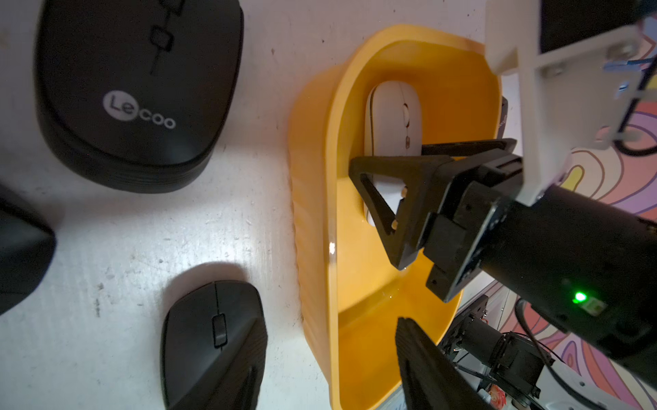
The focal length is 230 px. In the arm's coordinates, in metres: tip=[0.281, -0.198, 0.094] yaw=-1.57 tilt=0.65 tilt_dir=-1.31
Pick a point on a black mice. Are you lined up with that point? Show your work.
Black mice: pixel (213, 330)
Going straight down, the gripper lands at: (258, 248)
Error right in the picture ≈ -0.037 m
Error up in the picture ≈ -0.028 m
Picture right, in the arm's axes = (cos(yaw), sin(yaw)) = (cos(-1.57), sin(-1.57)) = (0.001, -1.000)
Picture up, in the arm's axes = (-sin(yaw), cos(yaw)) = (1.000, 0.001)
Move = error right * picture right + error up * picture up = -0.037 * (0.001, -1.000) + (-0.028) * (1.000, 0.001) = (-0.028, 0.037) m
Goal = tip + move = (0.281, -0.198) + (-0.028, 0.037) = (0.253, -0.161) m
Distance to move = sqrt((-0.028)^2 + 0.037^2) = 0.046 m
Lined up (within 0.02 m)? 0.046 >= 0.02, so no
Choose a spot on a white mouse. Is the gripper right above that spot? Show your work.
White mouse: pixel (393, 111)
Going straight down, the gripper lands at: (258, 248)
Error right in the picture ≈ 0.099 m
Error up in the picture ≈ 0.084 m
Picture right, in the arm's axes = (cos(yaw), sin(yaw)) = (cos(-1.57), sin(-1.57)) = (0.001, -1.000)
Picture up, in the arm's axes = (-sin(yaw), cos(yaw)) = (1.000, 0.001)
Move = error right * picture right + error up * picture up = 0.099 * (0.001, -1.000) + 0.084 * (1.000, 0.001) = (0.084, -0.099) m
Goal = tip + move = (0.281, -0.198) + (0.084, -0.099) = (0.365, -0.297) m
Distance to move = sqrt(0.084^2 + (-0.099)^2) = 0.130 m
Lined up (within 0.02 m)? 0.130 >= 0.02, so no
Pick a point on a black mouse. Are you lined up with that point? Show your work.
Black mouse: pixel (138, 64)
Going straight down, the gripper lands at: (258, 248)
Error right in the picture ≈ -0.045 m
Error up in the picture ≈ 0.096 m
Picture right, in the arm's axes = (cos(yaw), sin(yaw)) = (cos(-1.57), sin(-1.57)) = (0.001, -1.000)
Picture up, in the arm's axes = (-sin(yaw), cos(yaw)) = (1.000, 0.001)
Move = error right * picture right + error up * picture up = -0.045 * (0.001, -1.000) + 0.096 * (1.000, 0.001) = (0.096, 0.045) m
Goal = tip + move = (0.281, -0.198) + (0.096, 0.045) = (0.377, -0.153) m
Distance to move = sqrt(0.096^2 + 0.045^2) = 0.106 m
Lined up (within 0.02 m)? 0.106 >= 0.02, so no
